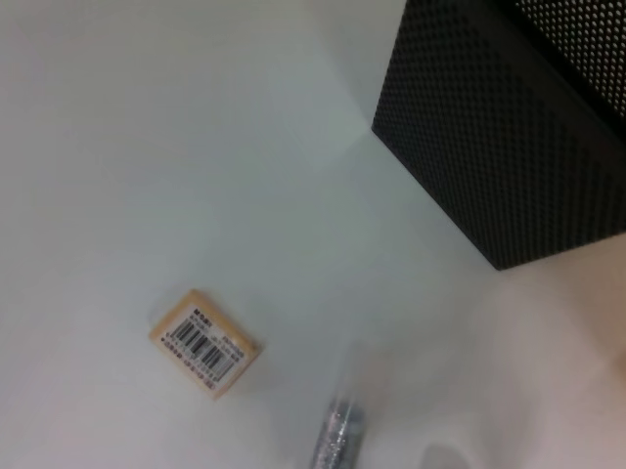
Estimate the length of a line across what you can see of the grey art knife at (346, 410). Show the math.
Actual size ~ 1.5 cm
Endpoints: (329, 404), (370, 419)
Apparent size = sqrt((370 - 329)**2 + (419 - 404)**2) = 44 px
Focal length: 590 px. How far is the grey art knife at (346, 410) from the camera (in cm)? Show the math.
Depth = focal length * actual size / apparent size = 590 * 1.5 / 44 = 20.1 cm
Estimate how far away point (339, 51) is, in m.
0.22
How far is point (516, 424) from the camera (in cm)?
20.2
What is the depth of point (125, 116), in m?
0.22
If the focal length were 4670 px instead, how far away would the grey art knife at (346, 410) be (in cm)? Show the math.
Depth = focal length * actual size / apparent size = 4670 * 1.5 / 44 = 159.2 cm
